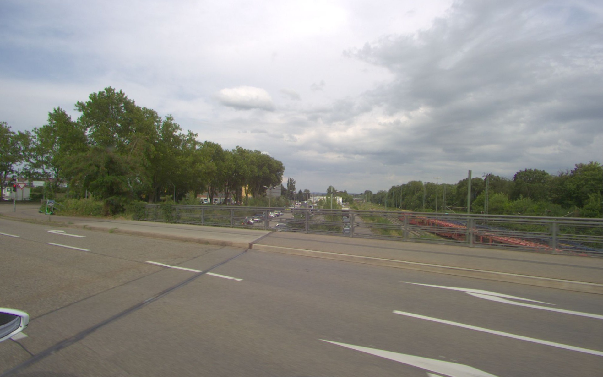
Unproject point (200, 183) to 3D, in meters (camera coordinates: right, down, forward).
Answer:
(-25.53, -2.76, 77.73)

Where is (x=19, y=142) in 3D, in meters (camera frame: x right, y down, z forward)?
(-57.88, -10.15, 63.07)

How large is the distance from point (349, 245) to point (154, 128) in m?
57.8

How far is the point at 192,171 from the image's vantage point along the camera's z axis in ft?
233

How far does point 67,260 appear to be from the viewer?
24.5ft

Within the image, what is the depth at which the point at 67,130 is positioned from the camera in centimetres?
5105

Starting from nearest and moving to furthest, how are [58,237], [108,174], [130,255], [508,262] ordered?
1. [508,262]
2. [130,255]
3. [58,237]
4. [108,174]

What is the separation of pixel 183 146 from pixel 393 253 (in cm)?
6791

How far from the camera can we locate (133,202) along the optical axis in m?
23.2

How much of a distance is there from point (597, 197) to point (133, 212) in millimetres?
93281

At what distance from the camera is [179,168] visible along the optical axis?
214 feet

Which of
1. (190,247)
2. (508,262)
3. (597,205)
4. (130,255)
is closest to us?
(508,262)

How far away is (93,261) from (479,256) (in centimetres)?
1001

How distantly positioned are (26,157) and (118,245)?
7121 cm

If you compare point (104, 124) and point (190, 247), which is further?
point (104, 124)

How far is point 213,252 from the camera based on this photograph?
30.3 ft

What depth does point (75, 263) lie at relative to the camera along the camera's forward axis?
723cm

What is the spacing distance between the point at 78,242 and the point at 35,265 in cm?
449

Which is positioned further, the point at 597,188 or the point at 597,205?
the point at 597,188

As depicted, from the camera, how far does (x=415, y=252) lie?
9039 millimetres

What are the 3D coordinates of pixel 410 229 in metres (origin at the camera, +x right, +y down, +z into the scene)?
(3.80, 1.18, 10.80)

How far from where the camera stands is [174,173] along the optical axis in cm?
6497
